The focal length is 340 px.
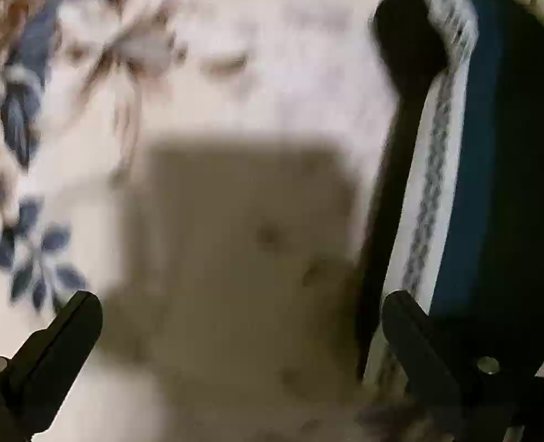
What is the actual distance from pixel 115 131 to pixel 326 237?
0.388ft

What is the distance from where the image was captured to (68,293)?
137 millimetres

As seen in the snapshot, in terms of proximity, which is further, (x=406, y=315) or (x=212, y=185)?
(x=212, y=185)

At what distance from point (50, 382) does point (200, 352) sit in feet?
0.298

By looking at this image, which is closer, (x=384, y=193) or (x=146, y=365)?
(x=146, y=365)

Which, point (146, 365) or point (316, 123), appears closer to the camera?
point (146, 365)

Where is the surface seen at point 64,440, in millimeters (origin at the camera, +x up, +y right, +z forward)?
(-119, -104, 124)

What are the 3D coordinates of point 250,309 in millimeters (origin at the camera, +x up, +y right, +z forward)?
(-42, -9, 154)

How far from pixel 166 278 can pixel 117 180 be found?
2.08 inches

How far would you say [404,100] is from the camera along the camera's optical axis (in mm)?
188

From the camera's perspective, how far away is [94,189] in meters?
0.145

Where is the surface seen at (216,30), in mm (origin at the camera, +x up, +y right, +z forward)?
(109, -30, 168)

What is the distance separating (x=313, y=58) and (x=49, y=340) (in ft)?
0.608

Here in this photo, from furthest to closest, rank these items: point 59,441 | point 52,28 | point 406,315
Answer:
point 52,28 → point 59,441 → point 406,315

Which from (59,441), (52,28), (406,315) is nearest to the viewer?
(406,315)

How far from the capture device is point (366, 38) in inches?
7.43

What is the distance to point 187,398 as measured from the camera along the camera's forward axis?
14.2 cm

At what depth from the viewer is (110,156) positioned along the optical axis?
14.9 centimetres

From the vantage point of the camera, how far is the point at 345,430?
0.513 feet

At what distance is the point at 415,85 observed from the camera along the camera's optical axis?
18.3 centimetres

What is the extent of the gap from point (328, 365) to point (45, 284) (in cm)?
14.6

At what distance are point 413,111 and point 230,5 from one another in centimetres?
13.0

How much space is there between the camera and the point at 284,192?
16.5cm
